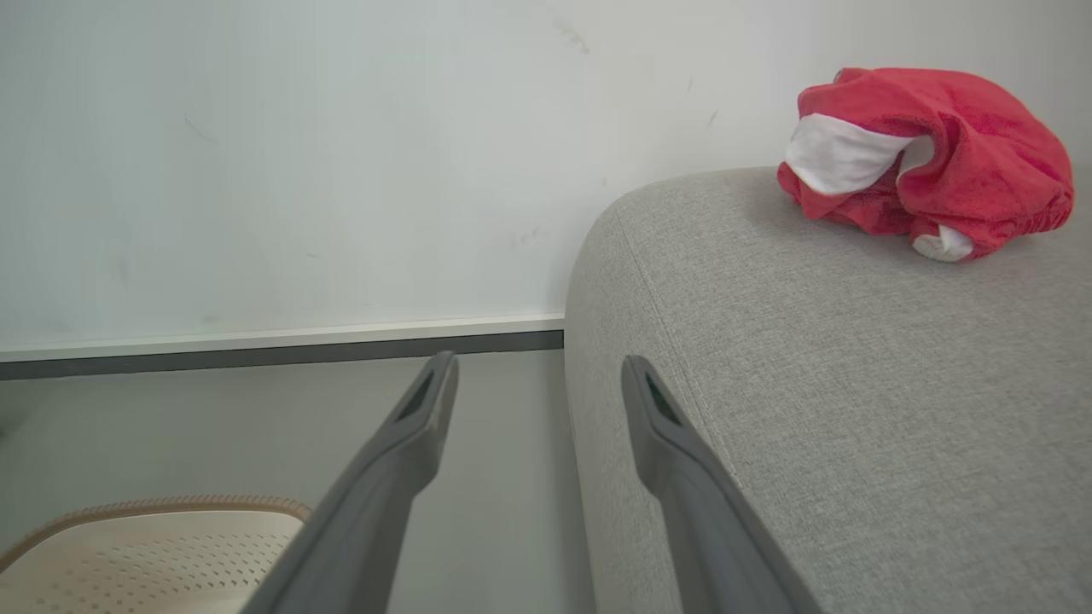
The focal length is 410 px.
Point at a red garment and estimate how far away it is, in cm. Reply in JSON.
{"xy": [923, 154], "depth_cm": 19.4}
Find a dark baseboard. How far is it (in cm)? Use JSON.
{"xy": [543, 339], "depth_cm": 67.0}
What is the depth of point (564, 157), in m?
0.488
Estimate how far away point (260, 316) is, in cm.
61.5
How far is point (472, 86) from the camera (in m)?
0.435
